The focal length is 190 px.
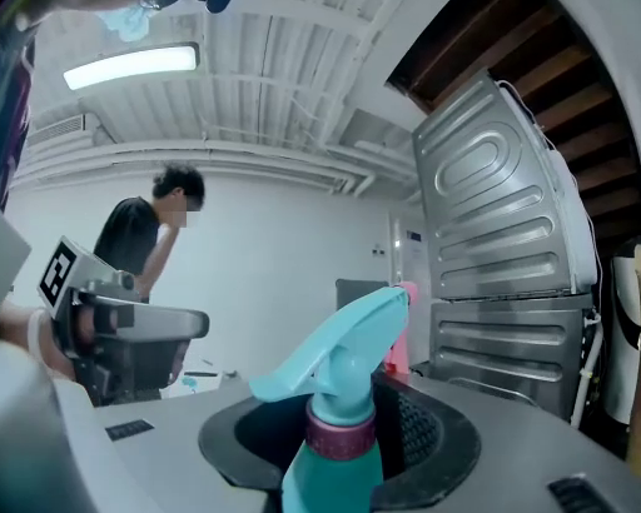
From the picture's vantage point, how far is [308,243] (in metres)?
2.02

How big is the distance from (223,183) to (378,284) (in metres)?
1.99

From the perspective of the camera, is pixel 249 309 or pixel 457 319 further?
pixel 249 309

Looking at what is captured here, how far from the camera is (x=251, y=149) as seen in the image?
5.358 feet

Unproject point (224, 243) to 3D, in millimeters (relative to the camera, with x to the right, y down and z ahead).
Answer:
(-934, -138, 1798)

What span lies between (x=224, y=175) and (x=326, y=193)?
1.15 meters

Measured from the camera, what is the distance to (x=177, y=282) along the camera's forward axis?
5.217 feet

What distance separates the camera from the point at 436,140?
65.4cm

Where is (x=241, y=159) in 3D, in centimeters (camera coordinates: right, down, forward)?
(-79.0, -95.0, 174.8)

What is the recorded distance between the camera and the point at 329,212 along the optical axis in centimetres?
217.7

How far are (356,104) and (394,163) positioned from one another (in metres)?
0.76

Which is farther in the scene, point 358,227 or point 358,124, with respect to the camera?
point 358,227

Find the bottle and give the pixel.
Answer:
(332, 481)

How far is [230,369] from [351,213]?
2.09m

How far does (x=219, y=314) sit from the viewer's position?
162.1 cm

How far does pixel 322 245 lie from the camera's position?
2.05m

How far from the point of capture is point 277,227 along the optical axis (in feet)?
6.48

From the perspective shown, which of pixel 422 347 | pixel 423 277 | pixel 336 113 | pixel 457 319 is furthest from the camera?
pixel 423 277
